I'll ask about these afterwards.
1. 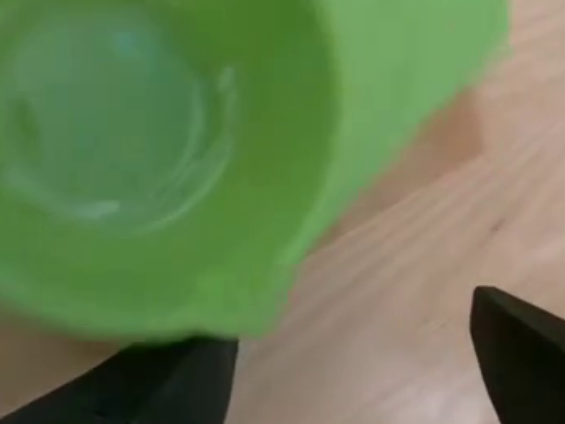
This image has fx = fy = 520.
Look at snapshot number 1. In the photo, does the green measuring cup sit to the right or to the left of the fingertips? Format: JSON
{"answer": "left"}
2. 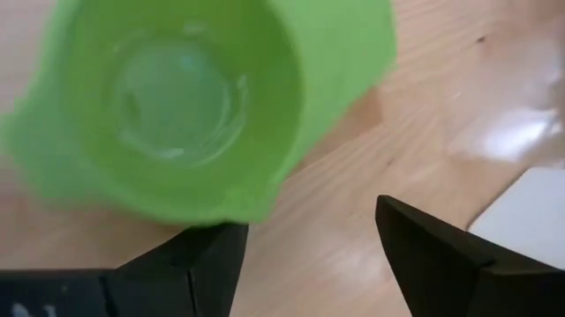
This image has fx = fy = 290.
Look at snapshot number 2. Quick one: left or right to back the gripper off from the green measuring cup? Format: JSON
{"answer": "right"}
